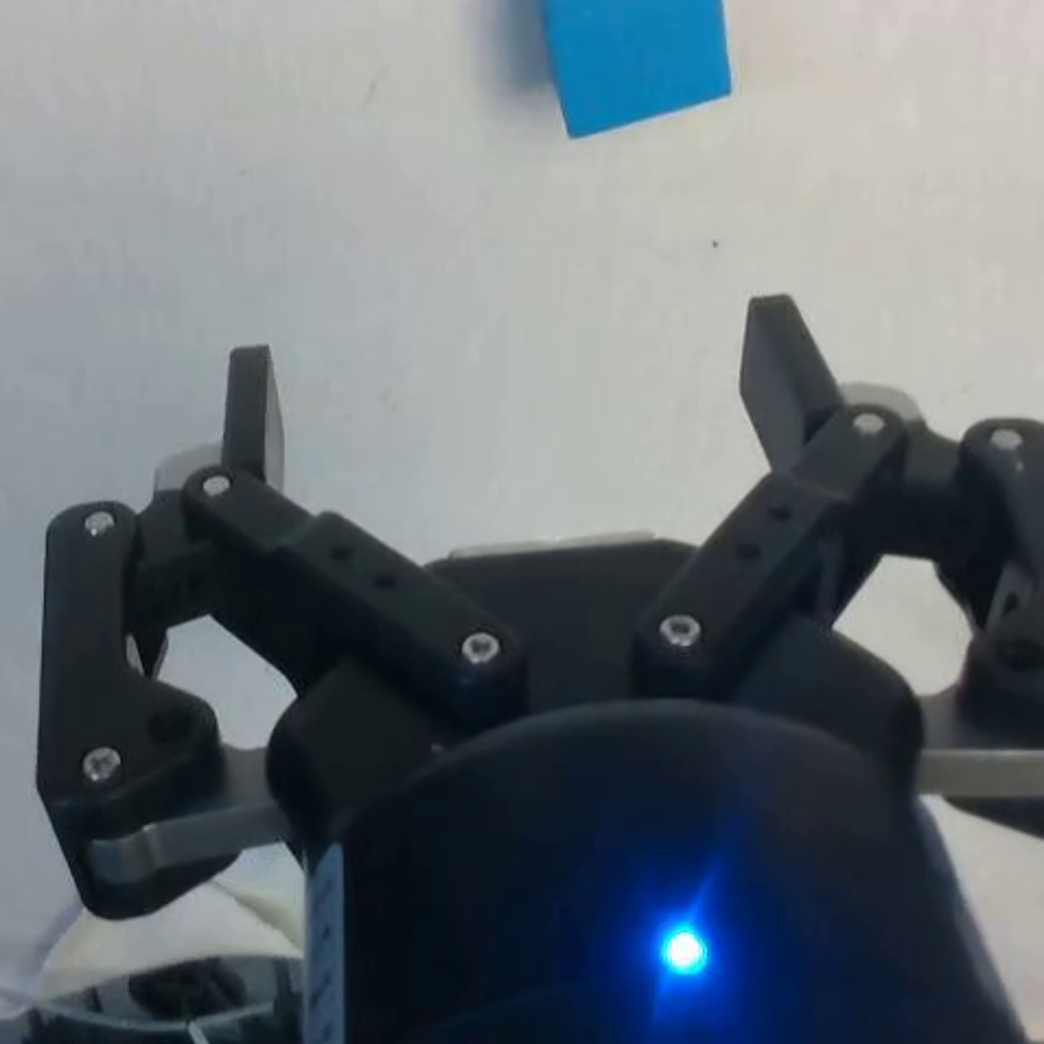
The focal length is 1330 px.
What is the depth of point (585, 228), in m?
0.489
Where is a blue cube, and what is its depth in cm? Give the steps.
Location: (635, 58)
Endpoints: (550, 66), (726, 51)
Size in pixels = √((726 - 550)² + (66 - 51)²) = 177 px
Real size ≈ 5.1 cm
Depth = focal length · real size / size in pixels = 1330 · 5.1 / 177 = 38.3 cm
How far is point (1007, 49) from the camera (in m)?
0.444
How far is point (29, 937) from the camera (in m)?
0.800
